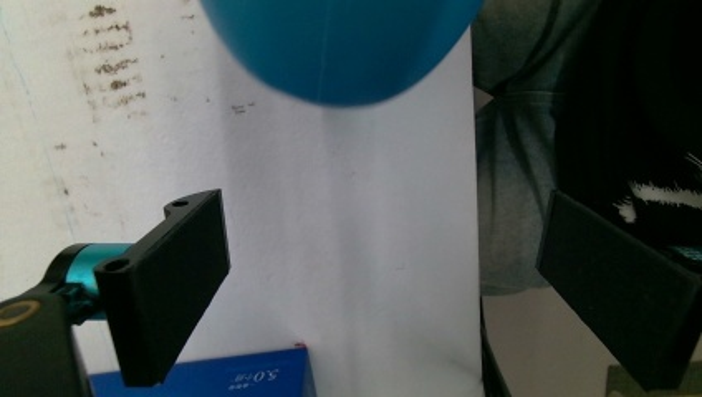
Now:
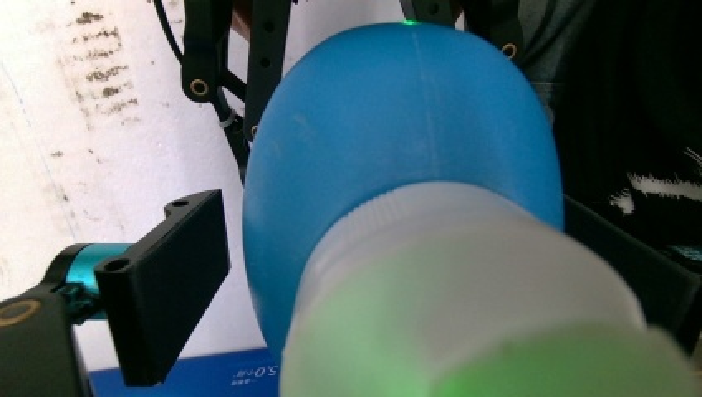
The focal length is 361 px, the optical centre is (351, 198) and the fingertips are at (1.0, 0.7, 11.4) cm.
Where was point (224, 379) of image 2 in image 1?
[222, 383]
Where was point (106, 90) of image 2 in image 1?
[114, 83]
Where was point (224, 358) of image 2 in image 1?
[222, 362]
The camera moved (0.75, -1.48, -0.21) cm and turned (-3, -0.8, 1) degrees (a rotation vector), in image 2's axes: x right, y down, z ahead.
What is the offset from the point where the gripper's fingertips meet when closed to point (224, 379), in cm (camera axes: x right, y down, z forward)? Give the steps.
Same point in image 1: (222, 383)
Lens distortion: small
Without the rotation = (222, 383) rotated by (3, 0.8, -1) degrees = (234, 361)
Parallax in y = 361 - 379 = -18 px
Pixels from centre = 361 - 198 = 163 px
Depth = (focal length · move down - pixels from centre · move ahead) / parallax = (361 · (-1.48) - 163 · (-0.21)) / (-18) = (-534.28 - (-34.23)) / (-18) = -500.05 / (-18) = 27.8 cm
Right of the camera ≈ -9.9 cm
Down from the camera ≈ 14.1 cm
Offset = (right, down, depth) - fingertips = (-9.9, 14.1, 27.8) - (1.0, 0.7, 11.4) = (-10.9, 13.4, 16.4) cm
If I closed now, would that point be between the fingertips? no
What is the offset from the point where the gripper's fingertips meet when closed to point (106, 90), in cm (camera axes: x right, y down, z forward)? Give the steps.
Same point in image 1: (114, 83)
Lens distortion: small
Without the rotation = (114, 83) rotated by (3, 0.8, -1) degrees = (115, 67)
Parallax in y = 67 - 90 = -23 px
Pixels from centre = 67 - 198 = -131 px
Depth = (focal length · move down - pixels from centre · move ahead) / parallax = (361 · (-1.48) - (-131) · (-0.21)) / (-23) = (-534.28 - 27.51) / (-23) = -561.79 / (-23) = 24.4 cm
Right of the camera ≈ -16.7 cm
Down from the camera ≈ -7.5 cm
Offset = (right, down, depth) - fingertips = (-16.7, -7.5, 24.4) - (1.0, 0.7, 11.4) = (-17.7, -8.2, 13.0) cm
If I closed now, would that point be between the fingertips? no
